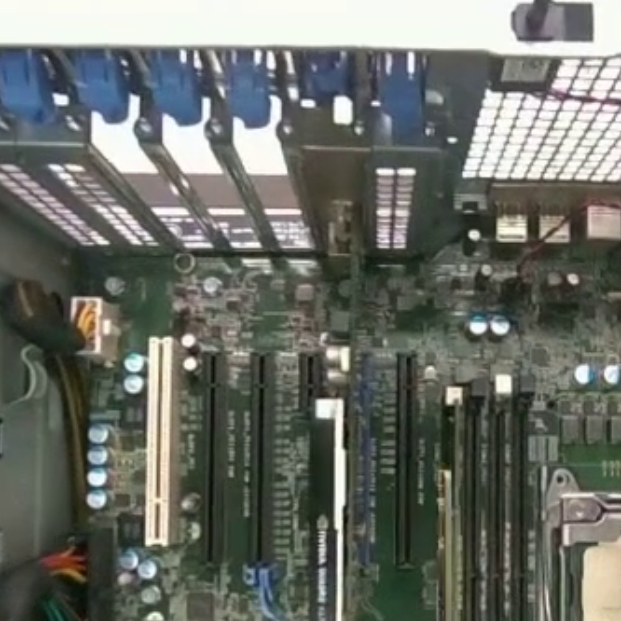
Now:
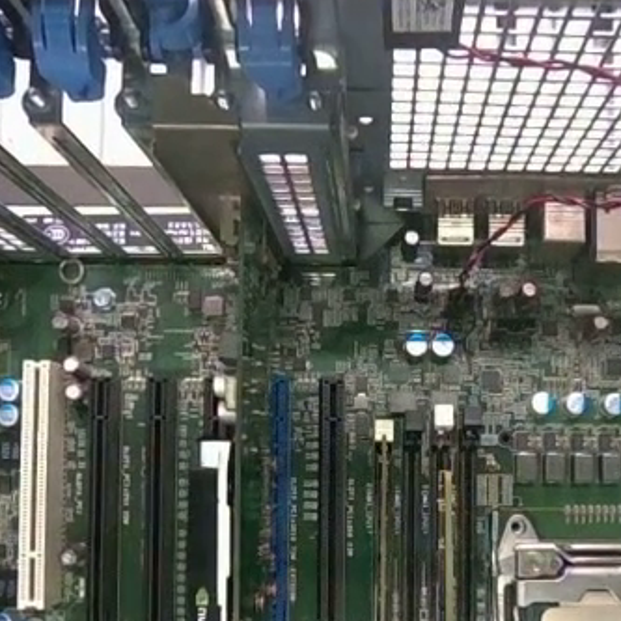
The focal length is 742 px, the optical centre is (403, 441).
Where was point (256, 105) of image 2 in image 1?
[384, 132]
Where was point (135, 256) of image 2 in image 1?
[238, 250]
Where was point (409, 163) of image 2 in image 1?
[478, 173]
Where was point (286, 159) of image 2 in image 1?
[398, 172]
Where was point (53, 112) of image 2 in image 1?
[226, 136]
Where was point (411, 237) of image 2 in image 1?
[474, 235]
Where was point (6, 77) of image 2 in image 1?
[196, 110]
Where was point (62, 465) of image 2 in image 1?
[178, 427]
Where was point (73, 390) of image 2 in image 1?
[190, 363]
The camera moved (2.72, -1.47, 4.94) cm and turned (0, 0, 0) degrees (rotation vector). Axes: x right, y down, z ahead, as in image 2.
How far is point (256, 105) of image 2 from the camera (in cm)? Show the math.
Same point in image 1: (384, 132)
Lens distortion: small
Without the rotation = (384, 132) rotated by (0, 0, 0) degrees = (384, 132)
Parallax in x = 384 - 256 = 128 px
Pixels from centre = 384 - 403 = -19 px
Depth = (focal length × move right - pixels from centre × move ahead) / parallax = (742 × 2.72 - (-19) × 4.94) / 128 = (2018.24 - (-93.86)) / 128 = 2112.1 / 128 = 16.5 cm
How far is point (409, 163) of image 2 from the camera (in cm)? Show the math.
Same point in image 1: (478, 173)
Lens distortion: small
Without the rotation = (478, 173) rotated by (0, 0, 0) degrees = (478, 173)
Parallax in x = 478 - 409 = 69 px
Pixels from centre = 478 - 403 = 75 px
Depth = (focal length × move right - pixels from centre × move ahead) / parallax = (742 × 2.72 - 75 × 4.94) / 69 = (2018.24 - 370.5) / 69 = 1647.74 / 69 = 23.9 cm
